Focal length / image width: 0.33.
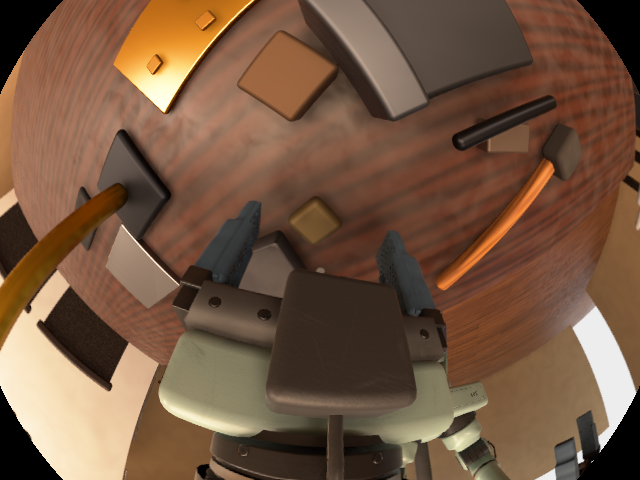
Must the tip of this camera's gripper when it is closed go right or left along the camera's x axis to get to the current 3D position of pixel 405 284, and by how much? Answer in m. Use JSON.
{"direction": "right", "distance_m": 0.045}

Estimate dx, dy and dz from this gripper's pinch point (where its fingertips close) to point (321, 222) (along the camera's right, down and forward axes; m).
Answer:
(-0.001, -0.009, 0.027)

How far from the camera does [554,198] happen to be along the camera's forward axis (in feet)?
0.51

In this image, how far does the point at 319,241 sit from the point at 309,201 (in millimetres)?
40

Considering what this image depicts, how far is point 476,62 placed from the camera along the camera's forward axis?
0.253 ft

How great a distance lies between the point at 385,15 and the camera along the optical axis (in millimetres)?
70

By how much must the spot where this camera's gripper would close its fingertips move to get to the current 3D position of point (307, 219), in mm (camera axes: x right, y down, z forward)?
(-13, -11, 26)

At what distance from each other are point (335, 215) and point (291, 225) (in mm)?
41

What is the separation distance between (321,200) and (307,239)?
40 mm

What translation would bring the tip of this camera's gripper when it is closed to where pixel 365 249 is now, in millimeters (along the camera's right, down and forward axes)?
(46, 17, 61)

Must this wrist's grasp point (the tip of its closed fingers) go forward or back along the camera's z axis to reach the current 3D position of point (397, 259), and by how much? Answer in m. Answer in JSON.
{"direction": "back", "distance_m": 0.032}

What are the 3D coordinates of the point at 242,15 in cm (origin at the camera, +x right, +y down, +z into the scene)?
(-6.1, -17.7, 9.0)

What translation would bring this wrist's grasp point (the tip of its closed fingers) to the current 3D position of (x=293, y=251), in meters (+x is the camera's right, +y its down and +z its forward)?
(-0.029, 0.019, 0.058)

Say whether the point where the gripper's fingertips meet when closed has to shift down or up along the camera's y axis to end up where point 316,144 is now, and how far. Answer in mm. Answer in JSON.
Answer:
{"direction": "up", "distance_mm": 71}

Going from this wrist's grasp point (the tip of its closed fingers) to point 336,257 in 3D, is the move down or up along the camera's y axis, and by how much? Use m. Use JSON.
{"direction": "down", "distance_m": 0.026}

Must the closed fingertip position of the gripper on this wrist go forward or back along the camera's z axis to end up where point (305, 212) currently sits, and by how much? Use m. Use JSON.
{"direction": "forward", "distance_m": 0.023}

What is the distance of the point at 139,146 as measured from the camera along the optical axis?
155 millimetres

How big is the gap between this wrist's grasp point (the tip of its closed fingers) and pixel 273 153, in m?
0.08

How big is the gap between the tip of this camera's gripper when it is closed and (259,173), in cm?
7.9

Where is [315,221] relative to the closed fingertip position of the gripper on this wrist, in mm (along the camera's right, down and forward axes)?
(-6, -10, 27)
